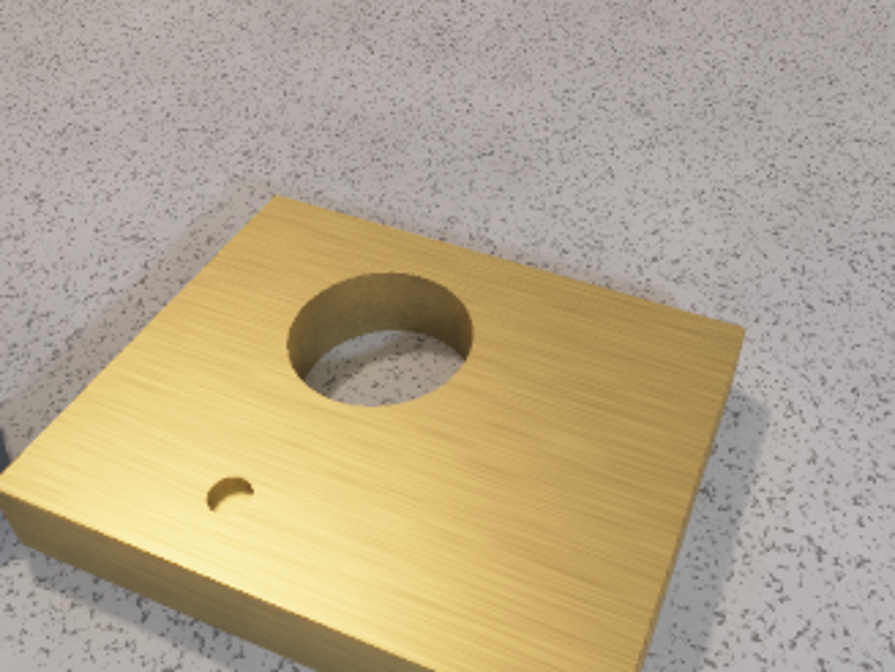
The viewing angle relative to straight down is 44°.
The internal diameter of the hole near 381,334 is 5.3 centimeters.
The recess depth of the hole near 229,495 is 0.5 centimeters.
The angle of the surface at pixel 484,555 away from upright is 90°.
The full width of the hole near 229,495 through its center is 1.1 centimeters.
